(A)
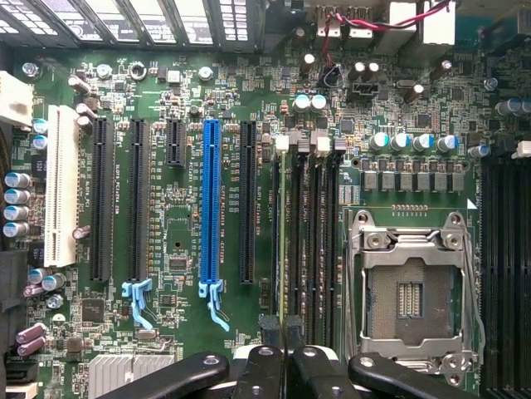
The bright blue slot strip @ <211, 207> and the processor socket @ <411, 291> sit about 0.126 m from each other.
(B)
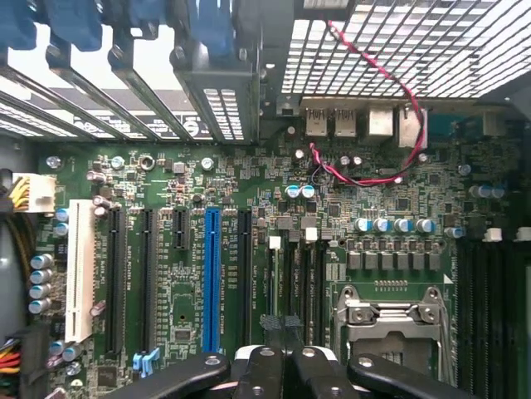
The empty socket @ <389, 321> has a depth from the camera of 0.206 m.
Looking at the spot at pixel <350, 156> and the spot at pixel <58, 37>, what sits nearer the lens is the spot at pixel <58, 37>.
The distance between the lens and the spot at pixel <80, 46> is 0.102 m.
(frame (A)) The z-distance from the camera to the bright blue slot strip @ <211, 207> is 0.183 m.
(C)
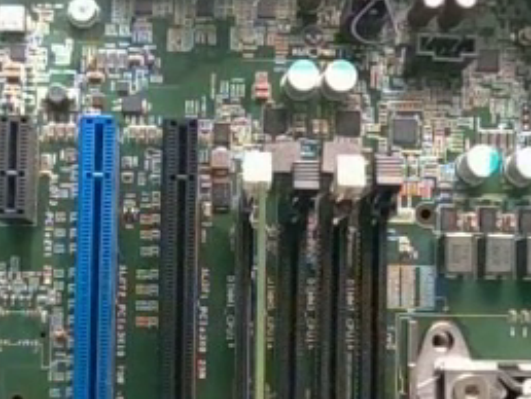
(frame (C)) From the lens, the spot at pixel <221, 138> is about 0.212 m away.
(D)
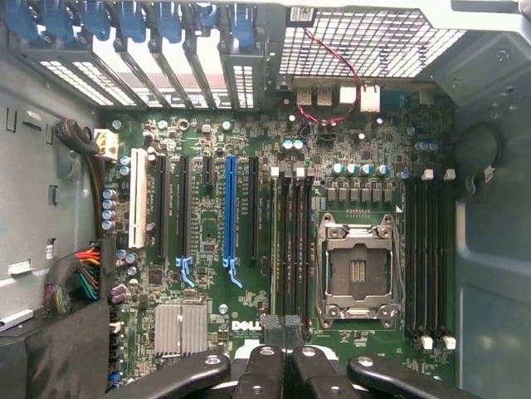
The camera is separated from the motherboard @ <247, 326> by 0.295 m.
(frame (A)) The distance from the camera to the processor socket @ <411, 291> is 0.191 m.
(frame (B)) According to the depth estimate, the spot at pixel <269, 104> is 0.193 m from the camera.
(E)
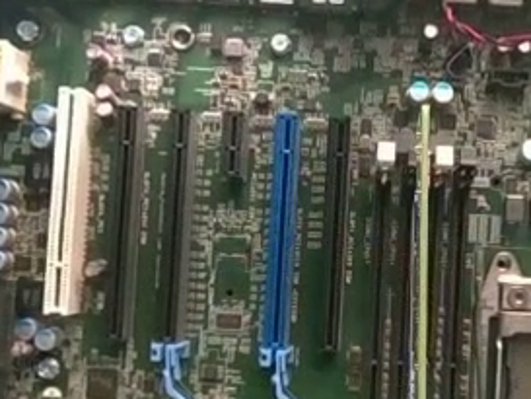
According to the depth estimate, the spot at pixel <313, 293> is 0.303 m from the camera.
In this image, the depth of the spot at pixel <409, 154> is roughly 0.293 m.
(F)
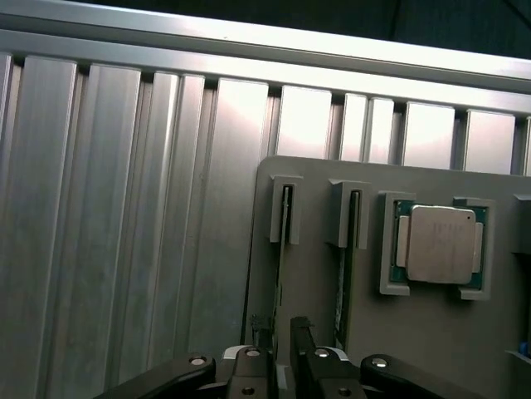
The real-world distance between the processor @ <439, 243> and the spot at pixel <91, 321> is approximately 0.209 m.
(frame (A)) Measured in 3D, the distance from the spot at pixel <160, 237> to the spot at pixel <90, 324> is 0.063 m.
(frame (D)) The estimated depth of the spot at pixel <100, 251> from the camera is 0.272 m.
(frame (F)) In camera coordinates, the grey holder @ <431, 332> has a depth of 0.194 m.
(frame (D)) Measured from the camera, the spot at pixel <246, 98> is 0.266 m away.
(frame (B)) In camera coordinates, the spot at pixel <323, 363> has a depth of 0.094 m.
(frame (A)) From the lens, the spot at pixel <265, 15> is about 0.162 m away.
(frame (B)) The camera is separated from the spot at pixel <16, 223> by 0.198 m.
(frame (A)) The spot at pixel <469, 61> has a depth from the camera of 0.197 m.
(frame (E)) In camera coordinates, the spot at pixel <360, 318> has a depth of 0.300 m.
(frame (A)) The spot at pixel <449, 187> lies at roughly 0.191 m from the camera.
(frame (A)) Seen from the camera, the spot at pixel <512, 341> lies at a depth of 0.191 m.
